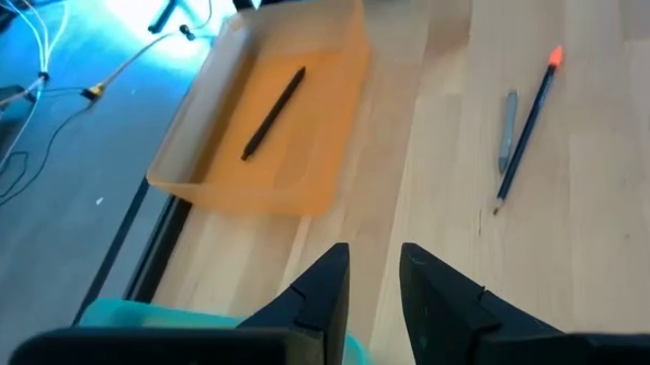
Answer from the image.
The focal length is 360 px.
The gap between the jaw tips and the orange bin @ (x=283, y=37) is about 44.0 centimetres.
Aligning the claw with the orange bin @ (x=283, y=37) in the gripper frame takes 9.2 centimetres left and 9.9 centimetres up.
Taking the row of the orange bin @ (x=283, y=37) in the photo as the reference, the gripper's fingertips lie below it.
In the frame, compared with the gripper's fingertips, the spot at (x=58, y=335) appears lower.
